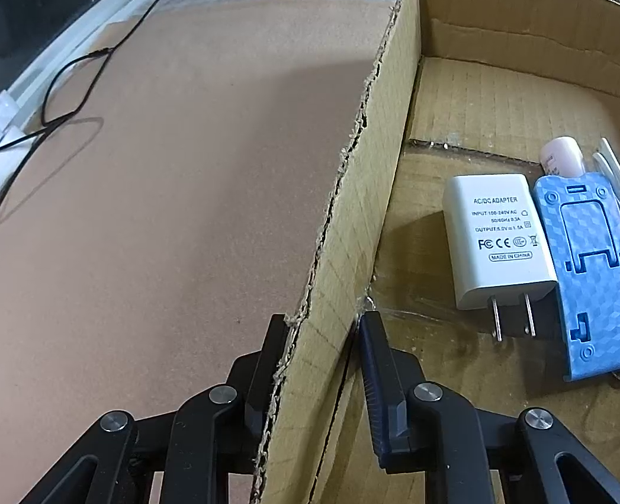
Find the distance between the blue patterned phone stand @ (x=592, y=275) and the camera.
10.1 cm
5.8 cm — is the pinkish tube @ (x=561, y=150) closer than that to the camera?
No
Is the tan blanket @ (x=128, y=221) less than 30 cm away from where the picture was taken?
Yes
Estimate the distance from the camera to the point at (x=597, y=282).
10.0 cm
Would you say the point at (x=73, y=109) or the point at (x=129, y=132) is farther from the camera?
The point at (x=73, y=109)
